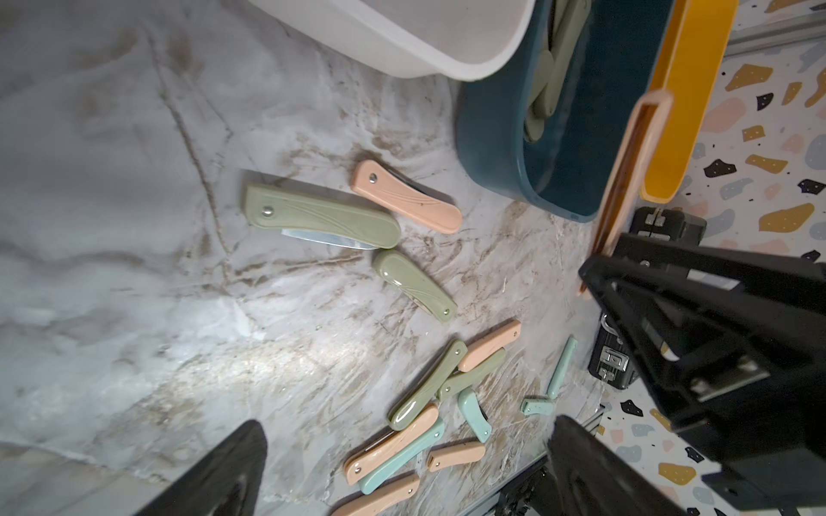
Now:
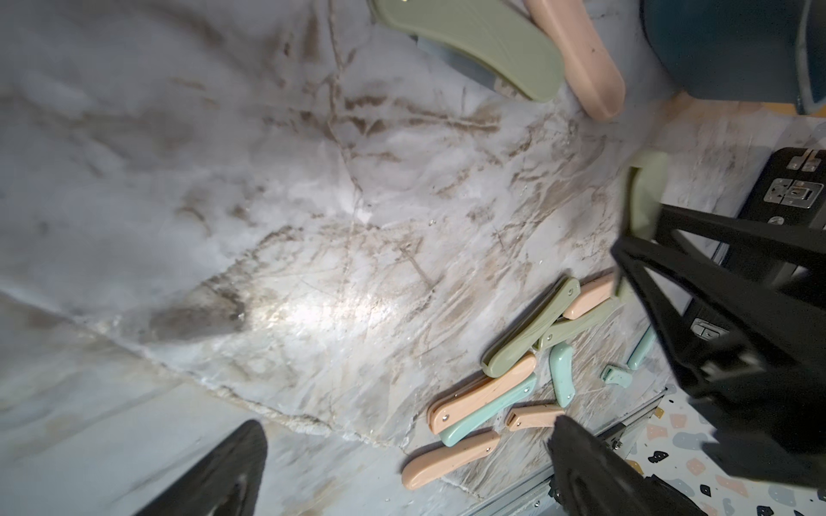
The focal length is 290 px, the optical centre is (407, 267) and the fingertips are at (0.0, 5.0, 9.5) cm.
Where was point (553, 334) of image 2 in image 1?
[450, 386]
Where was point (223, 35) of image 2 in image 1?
[144, 258]
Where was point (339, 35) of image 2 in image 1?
[226, 237]
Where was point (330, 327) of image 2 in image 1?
[241, 415]
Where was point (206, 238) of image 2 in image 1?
[136, 375]
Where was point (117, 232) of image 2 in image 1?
[71, 384]
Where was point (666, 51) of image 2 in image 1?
[485, 184]
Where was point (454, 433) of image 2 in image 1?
[369, 482]
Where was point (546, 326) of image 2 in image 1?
[441, 381]
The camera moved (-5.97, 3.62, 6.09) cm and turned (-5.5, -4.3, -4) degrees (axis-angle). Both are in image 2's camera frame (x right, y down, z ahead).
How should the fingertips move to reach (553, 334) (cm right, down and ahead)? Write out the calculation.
Match in image 1: (450, 386)
Lens distortion: small
Without the rotation = (450, 386) rotated by (5.5, 4.3, 4) degrees = (463, 359)
Shift in x = 463 - 553 = -90 px
Pixels from centre = 463 - 407 = 56 px
Depth = (focal length · move right - pixels from centre · move ahead) / shift = (290 · (-5.97) - 56 · 6.09) / (-90) = (-1731.3 - 341.04) / (-90) = -2072.34 / (-90) = 23.0 cm
Right of the camera ≈ 11.6 cm
Down from the camera ≈ 5.0 cm
From the fingertips = (right, down, depth) - fingertips = (11.6, 5.0, 23.0) - (0.0, 5.0, 9.5) = (11.6, 0.0, 13.5) cm
Between the fingers? no
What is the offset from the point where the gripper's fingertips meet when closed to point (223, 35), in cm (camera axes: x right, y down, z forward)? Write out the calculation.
Match in image 1: (144, 258)
Lens distortion: small
Without the rotation = (144, 258) rotated by (5.5, 4.3, 4) degrees = (181, 215)
Shift in y = 215 - 35 = 180 px
Pixels from centre = 215 - 267 = -52 px
Depth = (focal length · move down - pixels from centre · move ahead) / shift = (290 · 3.62 - (-52) · 6.09) / 180 = (1049.8 - (-316.68)) / 180 = 1366.48 / 180 = 7.6 cm
Right of the camera ≈ -4.8 cm
Down from the camera ≈ -5.7 cm
From the fingertips = (right, down, depth) - fingertips = (-4.8, -5.7, 7.6) - (0.0, 5.0, 9.5) = (-4.8, -10.7, -1.9) cm
Between the fingers? no
